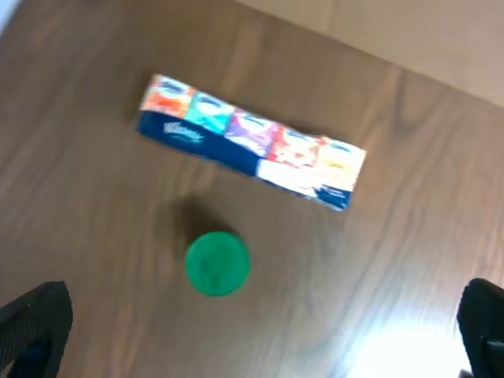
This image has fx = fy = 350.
<question>Can the hand, opened 3.8 centimetres, get around the green-lidded jar? Return JSON.</question>
<answer>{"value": false}</answer>
<question>What distance is the green-lidded jar from the camera at (centimetres)? Roughly is fine. Return JSON.</question>
<answer>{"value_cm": 35}</answer>
